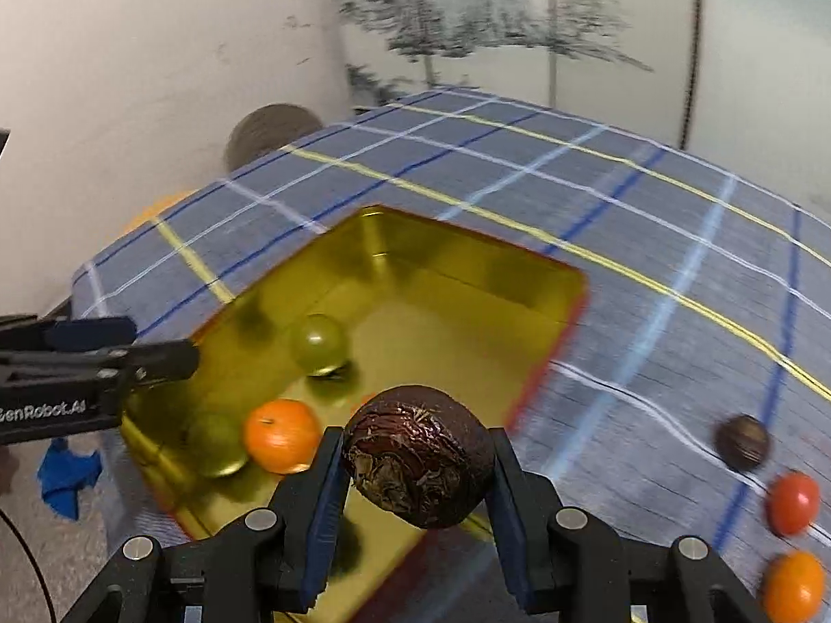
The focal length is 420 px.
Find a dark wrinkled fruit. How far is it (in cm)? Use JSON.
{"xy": [417, 454], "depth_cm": 9.2}
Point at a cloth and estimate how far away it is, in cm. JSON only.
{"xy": [64, 470], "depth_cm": 85.7}
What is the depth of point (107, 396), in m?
0.109
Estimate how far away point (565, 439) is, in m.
0.208
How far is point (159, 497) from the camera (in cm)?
15.2
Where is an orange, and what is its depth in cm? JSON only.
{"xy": [280, 430], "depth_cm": 19.7}
